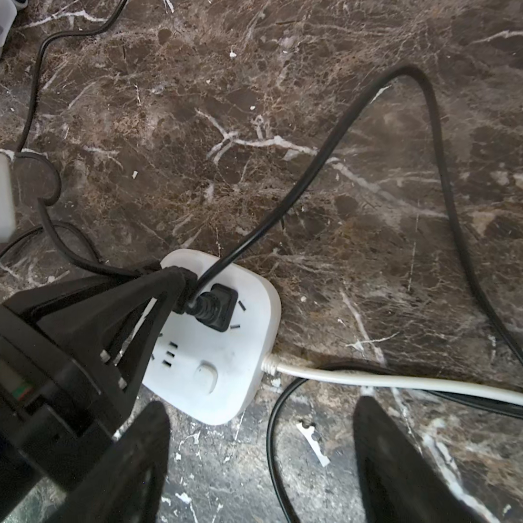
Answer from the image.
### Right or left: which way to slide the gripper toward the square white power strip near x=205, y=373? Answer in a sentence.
To bring the tool in line with the square white power strip near x=205, y=373, nudge it left.

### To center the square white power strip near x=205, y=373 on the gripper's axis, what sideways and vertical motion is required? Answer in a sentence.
The gripper should go 37 mm to the left and 84 mm down.

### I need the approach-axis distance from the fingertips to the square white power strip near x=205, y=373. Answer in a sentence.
For the fingertips to be even with the square white power strip near x=205, y=373, the arm must advance 90 mm.

